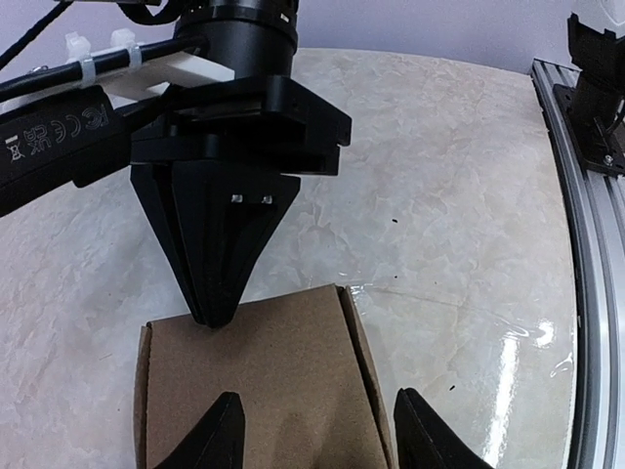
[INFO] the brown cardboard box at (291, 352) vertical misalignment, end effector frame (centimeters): 2.1 down
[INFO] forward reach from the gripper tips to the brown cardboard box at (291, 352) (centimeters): 4.4
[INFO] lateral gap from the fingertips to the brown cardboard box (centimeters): 1.0 left
